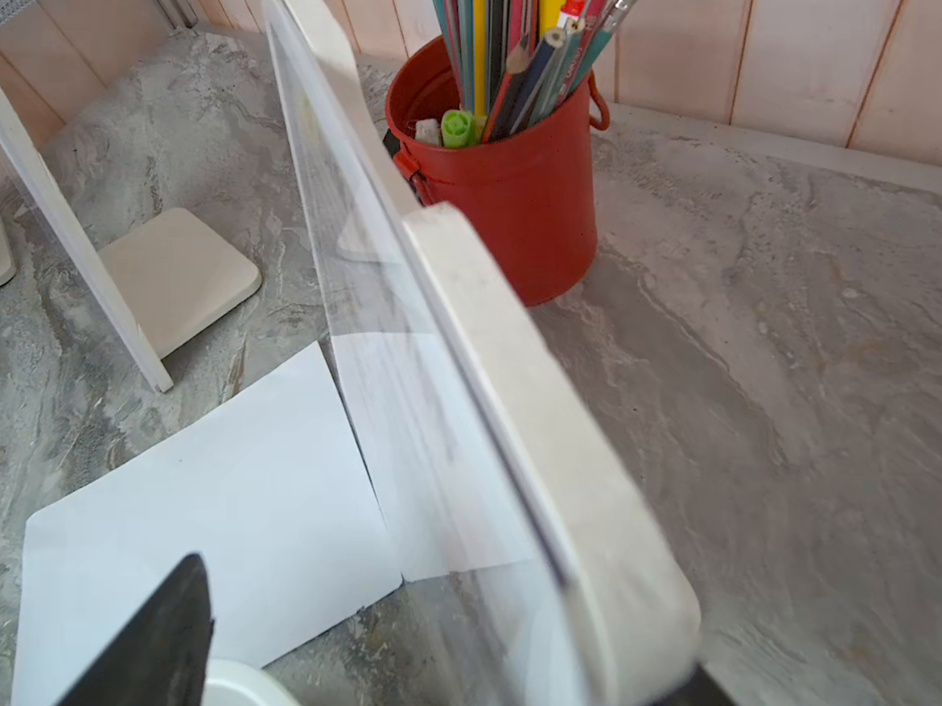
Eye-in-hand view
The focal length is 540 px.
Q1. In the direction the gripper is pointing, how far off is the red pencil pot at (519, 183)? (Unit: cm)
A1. Looks like 17.2 centimetres.

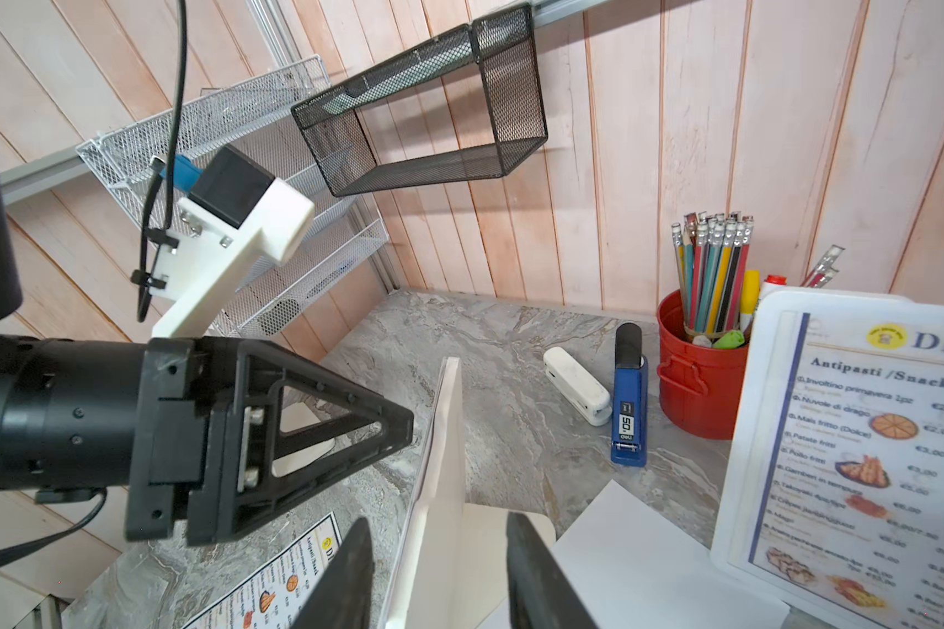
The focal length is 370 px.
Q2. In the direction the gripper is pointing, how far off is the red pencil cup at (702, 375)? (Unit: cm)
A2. Looks like 22.4 centimetres.

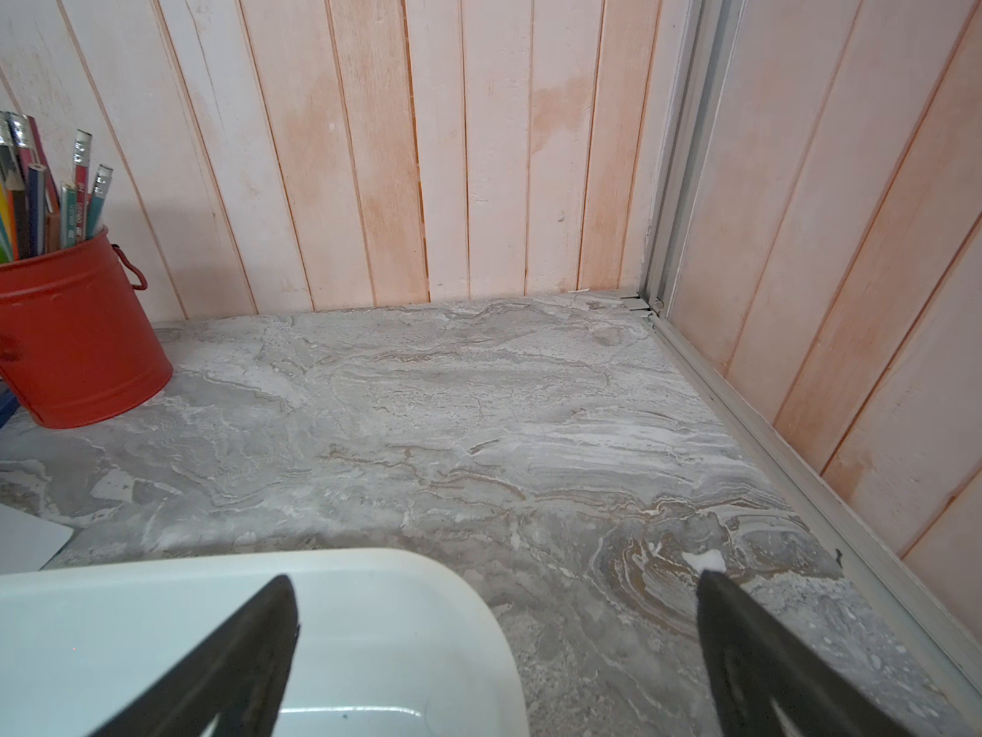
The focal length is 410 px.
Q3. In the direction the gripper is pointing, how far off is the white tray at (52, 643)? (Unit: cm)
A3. Looks like 2.3 centimetres.

